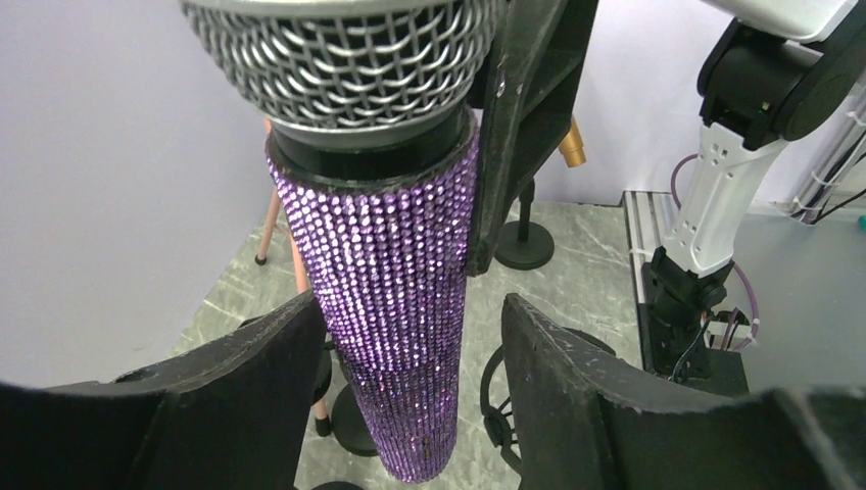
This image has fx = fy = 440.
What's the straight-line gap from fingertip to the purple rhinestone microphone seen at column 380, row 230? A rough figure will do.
Approx. 7 centimeters.
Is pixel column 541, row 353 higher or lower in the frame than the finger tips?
Lower.
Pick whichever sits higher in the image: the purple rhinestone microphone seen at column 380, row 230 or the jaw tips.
The purple rhinestone microphone seen at column 380, row 230.
